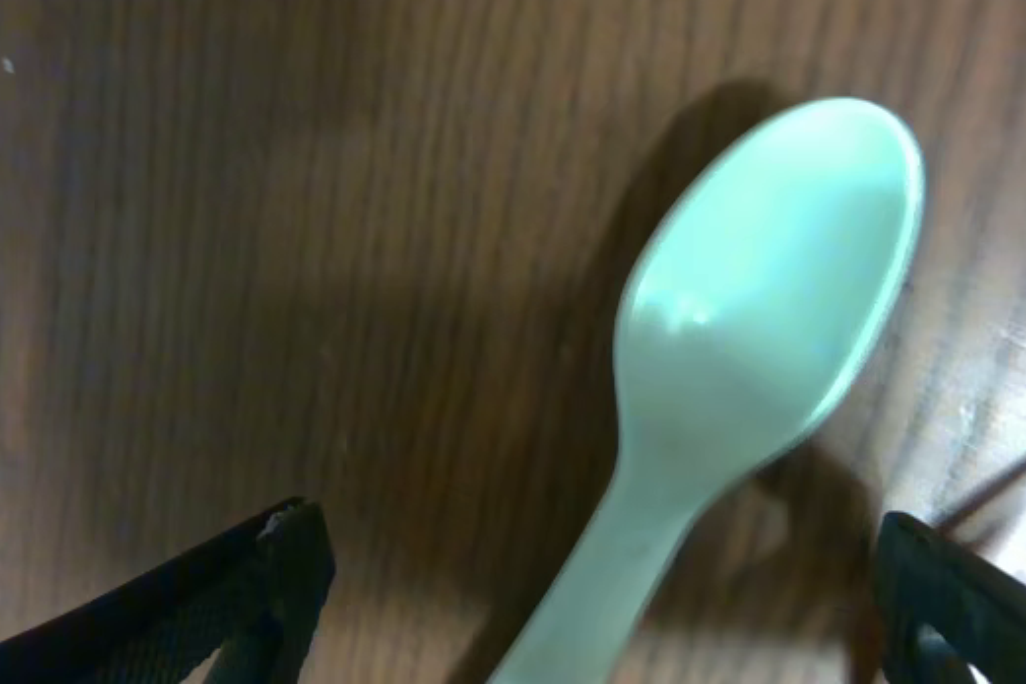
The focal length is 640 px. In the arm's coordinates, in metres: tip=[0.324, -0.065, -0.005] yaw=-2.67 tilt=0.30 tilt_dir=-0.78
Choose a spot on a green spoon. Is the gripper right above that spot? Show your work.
Green spoon: at (763, 288)
Going straight down, the gripper lands at: (596, 536)
Error right in the image ≈ 0.023 m
Error up in the image ≈ 0.041 m
Image right, in the arm's axes = (cos(yaw), sin(yaw)) = (cos(-2.67), sin(-2.67)) = (-0.891, -0.454)
Image up, in the arm's axes = (-sin(yaw), cos(yaw)) = (0.454, -0.891)
Move = error right × image right + error up × image up = 0.023 × (-0.891, -0.454) + 0.041 × (0.454, -0.891) = (-0.002, -0.047) m
Target = tip + move = (0.324, -0.065) + (-0.002, -0.047) = (0.322, -0.112) m
Distance to move = √((-0.002)² + (-0.047)²) = 0.047 m
Lined up (within 0.02 m)? 0.047 ≥ 0.02, so no
